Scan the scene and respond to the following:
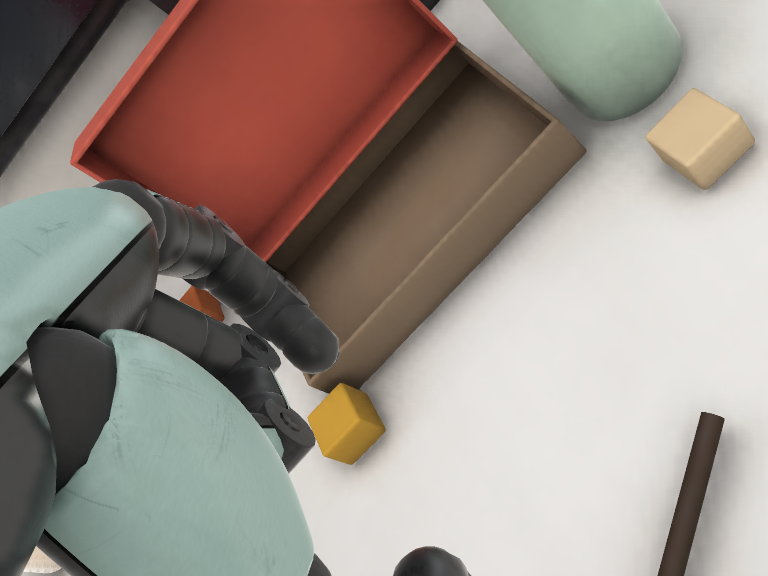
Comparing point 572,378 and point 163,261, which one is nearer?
point 163,261

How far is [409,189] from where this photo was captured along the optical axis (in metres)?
0.427

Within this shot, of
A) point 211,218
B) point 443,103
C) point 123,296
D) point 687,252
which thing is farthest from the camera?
point 443,103

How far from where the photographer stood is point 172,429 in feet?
0.249

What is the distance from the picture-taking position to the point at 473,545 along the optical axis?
0.313 metres

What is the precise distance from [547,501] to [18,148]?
43.8 cm

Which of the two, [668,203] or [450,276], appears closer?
[668,203]

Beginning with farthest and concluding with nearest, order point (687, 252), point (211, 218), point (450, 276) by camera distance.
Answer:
point (450, 276) → point (687, 252) → point (211, 218)

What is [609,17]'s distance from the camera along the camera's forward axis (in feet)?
0.988

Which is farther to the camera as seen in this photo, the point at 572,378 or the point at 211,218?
the point at 572,378

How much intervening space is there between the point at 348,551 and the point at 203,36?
0.275 meters

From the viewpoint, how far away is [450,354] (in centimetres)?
36.2

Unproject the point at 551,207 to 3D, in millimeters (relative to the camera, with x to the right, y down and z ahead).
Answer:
(81, -39, 356)

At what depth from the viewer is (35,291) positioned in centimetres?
7.8

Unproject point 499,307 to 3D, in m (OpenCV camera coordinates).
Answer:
(0.056, 0.009, 0.353)

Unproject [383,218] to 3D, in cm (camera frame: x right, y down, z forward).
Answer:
(0.0, -4.1, 43.2)

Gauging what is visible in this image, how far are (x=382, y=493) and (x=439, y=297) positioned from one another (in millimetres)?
101

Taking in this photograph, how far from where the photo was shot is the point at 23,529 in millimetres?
63

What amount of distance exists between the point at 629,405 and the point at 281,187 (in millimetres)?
247

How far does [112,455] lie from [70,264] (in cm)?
2.5

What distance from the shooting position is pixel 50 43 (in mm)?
476

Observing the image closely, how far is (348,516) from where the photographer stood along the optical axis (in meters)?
0.365

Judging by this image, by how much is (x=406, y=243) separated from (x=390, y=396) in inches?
3.46
